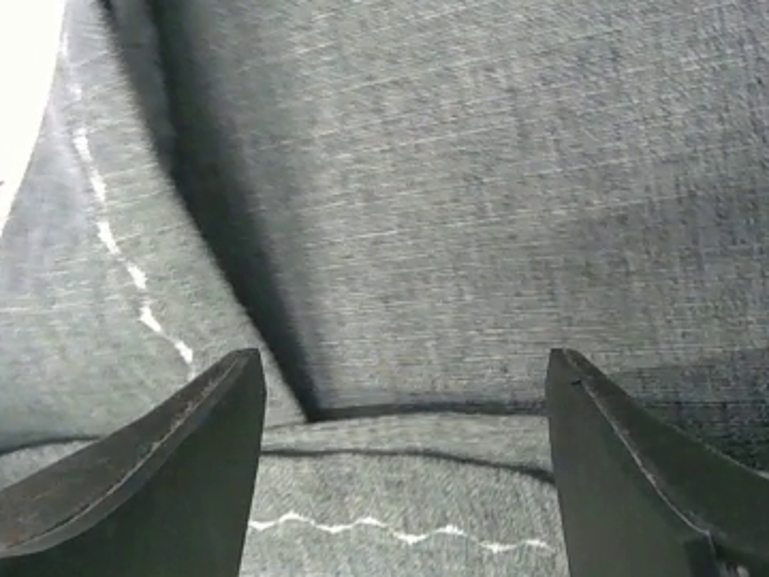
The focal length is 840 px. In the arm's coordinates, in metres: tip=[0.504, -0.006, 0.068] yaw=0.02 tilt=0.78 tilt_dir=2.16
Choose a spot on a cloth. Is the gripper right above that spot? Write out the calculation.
Cloth: pixel (477, 56)
Going straight down, the gripper lands at: (514, 298)
Gap right in the image ≈ -0.009 m
Gap up in the image ≈ 0.054 m
Image right, in the arm's axes = (cos(yaw), sin(yaw)) = (cos(0.02), sin(0.02)) = (1.000, 0.020)
Image up, in the arm's axes = (-sin(yaw), cos(yaw)) = (-0.020, 1.000)
Move = gap right × image right + gap up × image up = -0.009 × (1.000, 0.020) + 0.054 × (-0.020, 1.000) = (-0.010, 0.054) m
New position = tip + move = (0.504, -0.006) + (-0.010, 0.054) = (0.494, 0.048) m
Length of the move = √((-0.010)² + 0.054²) = 0.055 m
Lined up (within 0.02 m)? 0.055 ≥ 0.02, so no
